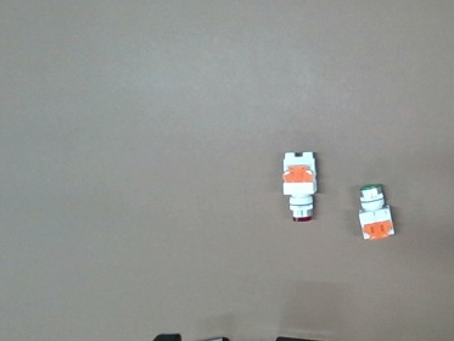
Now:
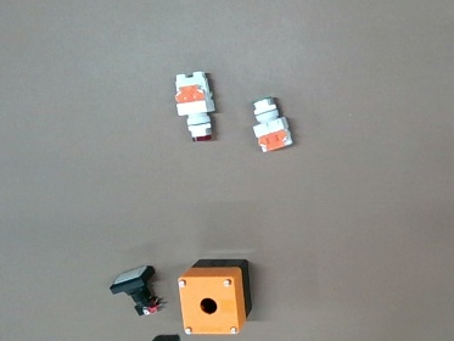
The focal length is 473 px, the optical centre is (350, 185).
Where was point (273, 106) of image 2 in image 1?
[380, 195]
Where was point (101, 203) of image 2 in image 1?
[185, 270]
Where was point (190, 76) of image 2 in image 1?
[299, 155]
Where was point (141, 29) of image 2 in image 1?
[254, 103]
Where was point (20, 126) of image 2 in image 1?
[113, 183]
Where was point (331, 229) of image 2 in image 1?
[420, 320]
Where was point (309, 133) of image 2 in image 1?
[411, 223]
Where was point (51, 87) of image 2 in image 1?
[152, 148]
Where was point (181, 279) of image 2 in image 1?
out of view
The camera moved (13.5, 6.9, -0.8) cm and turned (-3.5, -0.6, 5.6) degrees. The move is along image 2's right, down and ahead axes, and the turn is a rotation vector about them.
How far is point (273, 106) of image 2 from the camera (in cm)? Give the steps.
In image 1: (380, 195)
Lens distortion: small
Corrected for the turn = (380, 195) rotated by (3.5, 0.6, -5.6) degrees = (384, 163)
Disparity in x = 384 - 273 = 111 px
Pixels from centre = 384 - 350 = 34 px
Depth = (focal length * move right - pixels from centre * move ahead) / disparity = (473 * 13.5 - 34 * (-0.8)) / 111 = (6385.5 - (-27.2)) / 111 = 6412.7 / 111 = 57.8 cm
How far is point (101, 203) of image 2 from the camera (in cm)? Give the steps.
In image 1: (185, 270)
Lens distortion: small
Corrected for the turn = (185, 270) rotated by (3.5, 0.6, -5.6) degrees = (200, 255)
Disparity in x = 200 - 101 = 99 px
Pixels from centre = 200 - 350 = -150 px
Depth = (focal length * move right - pixels from centre * move ahead) / disparity = (473 * 13.5 - (-150) * (-0.8)) / 99 = (6385.5 - 120) / 99 = 6265.5 / 99 = 63.3 cm
